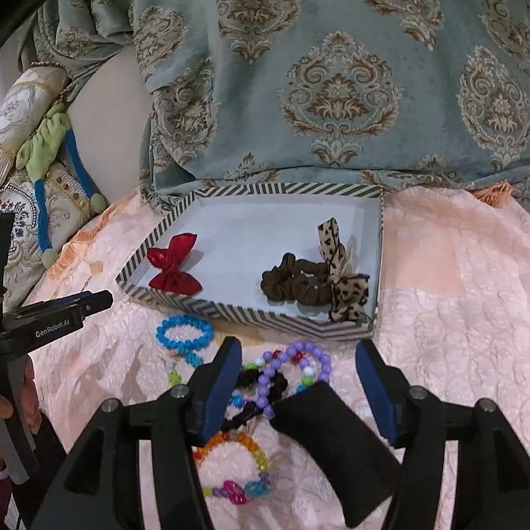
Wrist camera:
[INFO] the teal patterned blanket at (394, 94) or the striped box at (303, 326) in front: the striped box
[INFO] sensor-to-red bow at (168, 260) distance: 302 millimetres
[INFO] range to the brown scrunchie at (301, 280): 239 millimetres
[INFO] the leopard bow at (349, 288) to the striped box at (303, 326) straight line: 52 millimetres
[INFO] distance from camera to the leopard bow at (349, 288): 186 millimetres
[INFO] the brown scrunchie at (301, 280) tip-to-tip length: 73 millimetres
